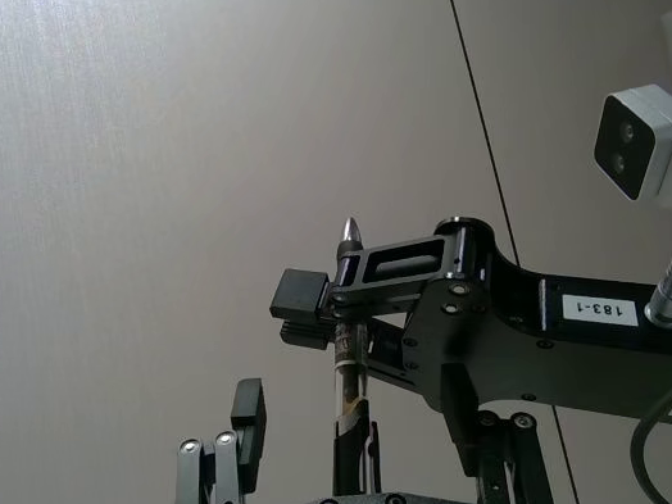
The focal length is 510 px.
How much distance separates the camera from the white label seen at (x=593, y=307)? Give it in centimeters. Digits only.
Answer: 16.5
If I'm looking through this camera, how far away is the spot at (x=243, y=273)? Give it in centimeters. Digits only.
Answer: 39.0
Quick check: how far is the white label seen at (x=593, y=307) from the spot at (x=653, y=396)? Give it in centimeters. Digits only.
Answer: 4.0
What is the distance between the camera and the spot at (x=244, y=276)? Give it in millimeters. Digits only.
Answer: 390
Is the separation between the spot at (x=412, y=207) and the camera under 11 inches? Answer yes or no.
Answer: no
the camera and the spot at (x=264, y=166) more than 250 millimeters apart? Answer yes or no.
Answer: yes
